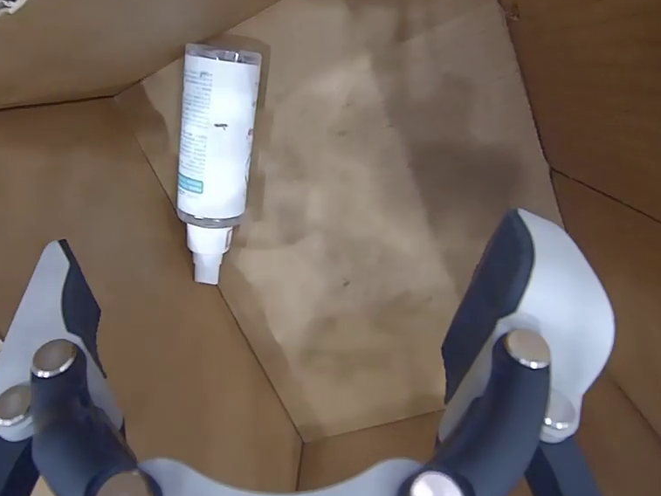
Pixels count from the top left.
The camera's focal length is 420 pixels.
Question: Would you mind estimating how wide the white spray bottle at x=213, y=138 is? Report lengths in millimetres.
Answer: 39 mm

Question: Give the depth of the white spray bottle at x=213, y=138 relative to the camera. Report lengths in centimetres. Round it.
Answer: 23 cm

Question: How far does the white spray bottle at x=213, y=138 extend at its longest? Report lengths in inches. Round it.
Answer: 6 in

